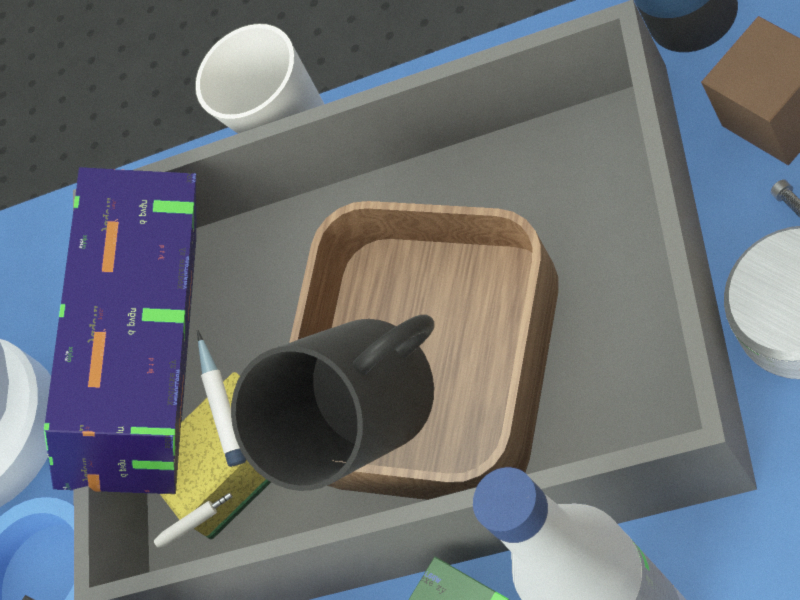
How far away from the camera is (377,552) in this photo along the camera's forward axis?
3.276ft

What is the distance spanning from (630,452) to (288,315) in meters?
0.31

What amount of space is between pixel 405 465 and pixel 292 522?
0.09 m

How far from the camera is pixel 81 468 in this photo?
1047 millimetres

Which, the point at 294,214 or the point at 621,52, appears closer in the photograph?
the point at 621,52

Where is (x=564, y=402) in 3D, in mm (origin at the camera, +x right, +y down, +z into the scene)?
(99, 62, 1040)

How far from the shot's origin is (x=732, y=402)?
975 mm

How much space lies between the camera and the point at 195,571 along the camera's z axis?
3.303 ft

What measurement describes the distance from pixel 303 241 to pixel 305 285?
0.411 feet

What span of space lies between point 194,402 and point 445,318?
0.19 m

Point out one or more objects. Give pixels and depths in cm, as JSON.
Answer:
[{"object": "mug", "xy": [317, 408], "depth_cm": 104.6}, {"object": "box", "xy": [123, 333], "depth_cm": 105.6}]

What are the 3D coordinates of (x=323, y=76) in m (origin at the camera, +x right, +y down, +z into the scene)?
(-0.092, -0.269, 2.079)

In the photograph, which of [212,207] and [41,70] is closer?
[212,207]

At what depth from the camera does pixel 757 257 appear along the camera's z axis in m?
0.99

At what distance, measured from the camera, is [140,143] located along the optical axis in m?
2.15

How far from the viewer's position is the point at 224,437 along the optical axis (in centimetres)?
105.8

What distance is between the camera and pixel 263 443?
0.98 meters

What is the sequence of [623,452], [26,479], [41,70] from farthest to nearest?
[41,70] → [26,479] → [623,452]
